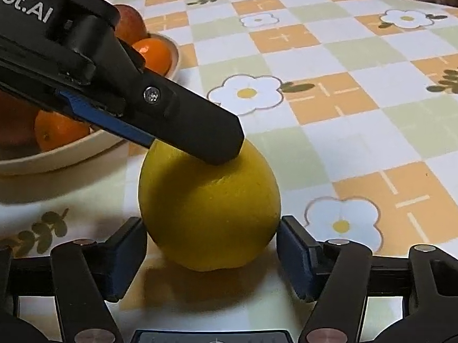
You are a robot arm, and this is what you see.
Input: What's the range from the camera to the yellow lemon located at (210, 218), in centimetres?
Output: It's roughly 12.0 centimetres from the lens.
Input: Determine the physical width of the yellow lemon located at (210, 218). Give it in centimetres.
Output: 4.8 centimetres, roughly.
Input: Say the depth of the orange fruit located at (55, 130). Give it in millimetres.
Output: Estimated at 234 millimetres.
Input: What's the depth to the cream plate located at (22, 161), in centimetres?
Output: Roughly 22.4 centimetres from the viewpoint.
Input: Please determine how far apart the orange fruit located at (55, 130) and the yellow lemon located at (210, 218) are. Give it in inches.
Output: The distance is about 6.0 inches.
